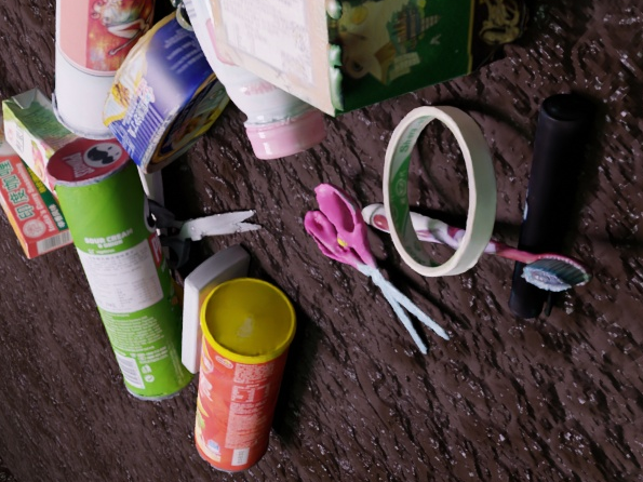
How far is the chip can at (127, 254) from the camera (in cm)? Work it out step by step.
Opposite edges: (79, 139), (175, 395)
Actual span parallel to the image plane ≈ 22.9 cm
Span in pixels = sqrt((175 - 79)^2 + (395 - 139)^2) = 273 px
Focal length ≈ 990 px
Distance from the camera = focal length * actual span / span in pixels = 990 * 22.9 / 273 = 83.0 cm
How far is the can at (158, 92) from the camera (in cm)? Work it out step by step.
Opposite edges: (113, 136), (205, 58)
Actual span parallel to the image plane ≈ 8.0 cm
Span in pixels = sqrt((205 - 113)^2 + (136 - 58)^2) = 121 px
Distance from the camera = focal length * actual span / span in pixels = 990 * 8.0 / 121 = 65.5 cm
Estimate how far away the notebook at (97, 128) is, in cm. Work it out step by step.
Opposite edges: (56, 56), (163, 203)
Actual span parallel to the image plane ≈ 16.9 cm
Span in pixels = sqrt((163 - 56)^2 + (203 - 56)^2) = 182 px
Distance from the camera = focal length * actual span / span in pixels = 990 * 16.9 / 182 = 91.9 cm
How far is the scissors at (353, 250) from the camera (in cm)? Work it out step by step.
Opposite edges: (316, 200), (427, 348)
Actual span parallel to the image plane ≈ 11.5 cm
Span in pixels = sqrt((427 - 316)^2 + (348 - 200)^2) = 185 px
Distance from the camera = focal length * actual span / span in pixels = 990 * 11.5 / 185 = 61.5 cm
